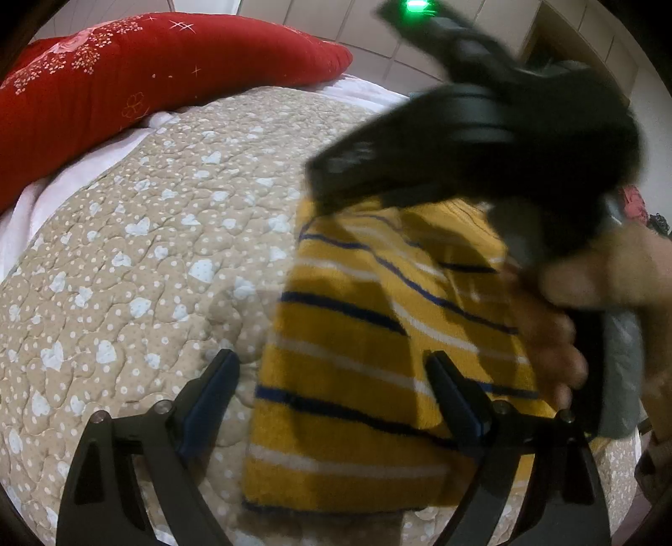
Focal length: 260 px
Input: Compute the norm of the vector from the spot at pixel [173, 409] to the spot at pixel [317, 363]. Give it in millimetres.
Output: approx. 53 mm
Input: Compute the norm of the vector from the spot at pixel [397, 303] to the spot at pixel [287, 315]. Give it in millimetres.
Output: approx. 51 mm
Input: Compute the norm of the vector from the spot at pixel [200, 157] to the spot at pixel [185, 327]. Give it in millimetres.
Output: approx. 154 mm
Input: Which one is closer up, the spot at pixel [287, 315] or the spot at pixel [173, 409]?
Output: the spot at pixel [173, 409]
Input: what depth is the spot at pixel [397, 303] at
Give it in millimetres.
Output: approx. 114 mm
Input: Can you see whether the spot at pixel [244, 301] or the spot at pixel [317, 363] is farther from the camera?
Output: the spot at pixel [244, 301]
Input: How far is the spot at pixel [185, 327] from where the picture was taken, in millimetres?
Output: approx. 101 mm
